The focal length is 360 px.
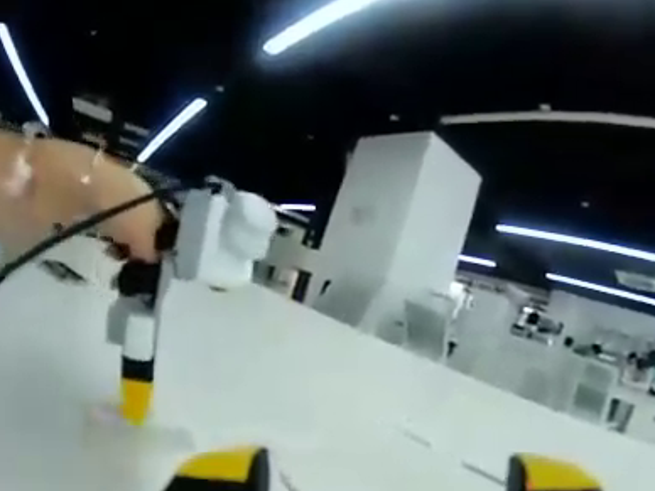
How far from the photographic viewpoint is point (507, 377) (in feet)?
3.349

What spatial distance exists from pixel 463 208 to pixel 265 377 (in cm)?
388.0

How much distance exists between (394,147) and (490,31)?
6.213 ft

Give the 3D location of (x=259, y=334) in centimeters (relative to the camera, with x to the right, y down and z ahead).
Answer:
(-15.2, 19.0, 74.7)

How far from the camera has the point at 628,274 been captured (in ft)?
12.943

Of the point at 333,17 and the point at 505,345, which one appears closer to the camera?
the point at 505,345

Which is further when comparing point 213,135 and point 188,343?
point 213,135

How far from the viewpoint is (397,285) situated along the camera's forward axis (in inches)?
138.85

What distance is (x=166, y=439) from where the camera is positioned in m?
0.242

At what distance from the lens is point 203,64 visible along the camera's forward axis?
364.1cm

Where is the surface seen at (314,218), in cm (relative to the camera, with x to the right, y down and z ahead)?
(-18.7, -39.1, 515.6)

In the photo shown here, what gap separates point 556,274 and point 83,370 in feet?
19.324

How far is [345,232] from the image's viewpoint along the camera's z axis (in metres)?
4.079

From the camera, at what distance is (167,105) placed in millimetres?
4746

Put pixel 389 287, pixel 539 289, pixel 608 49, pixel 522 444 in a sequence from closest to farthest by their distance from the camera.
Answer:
pixel 522 444, pixel 608 49, pixel 389 287, pixel 539 289

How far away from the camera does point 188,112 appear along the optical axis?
4580mm

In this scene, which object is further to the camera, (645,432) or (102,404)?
(645,432)

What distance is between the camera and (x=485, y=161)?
386.7 centimetres

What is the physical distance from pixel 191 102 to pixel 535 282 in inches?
231.62

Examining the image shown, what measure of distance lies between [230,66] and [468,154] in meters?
2.939

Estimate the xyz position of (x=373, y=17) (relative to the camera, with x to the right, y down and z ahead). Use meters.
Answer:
(0.292, -1.846, 2.421)

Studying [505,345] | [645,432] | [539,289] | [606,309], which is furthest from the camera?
[539,289]

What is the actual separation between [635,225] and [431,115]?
10.105 ft
